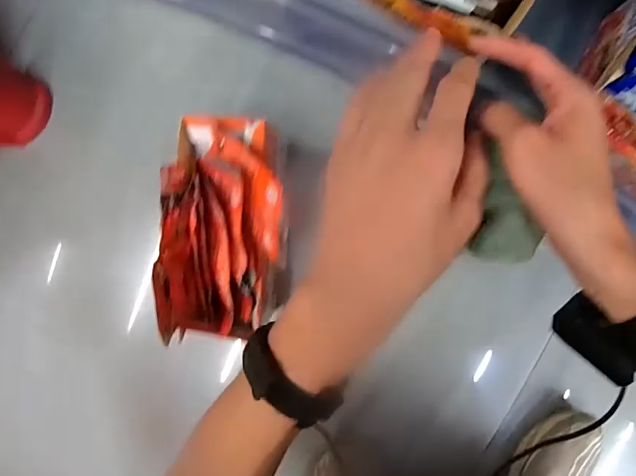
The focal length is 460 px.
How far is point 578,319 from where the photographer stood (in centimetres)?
25.9

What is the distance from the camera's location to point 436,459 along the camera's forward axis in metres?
0.49

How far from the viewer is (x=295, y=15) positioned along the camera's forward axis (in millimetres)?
357

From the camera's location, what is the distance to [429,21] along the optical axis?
28.1 cm

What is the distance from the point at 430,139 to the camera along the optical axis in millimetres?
219

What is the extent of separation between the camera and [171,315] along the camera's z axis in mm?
338

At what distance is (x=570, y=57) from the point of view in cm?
31.1

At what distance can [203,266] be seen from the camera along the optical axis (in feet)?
1.17

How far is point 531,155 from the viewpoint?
0.21 meters
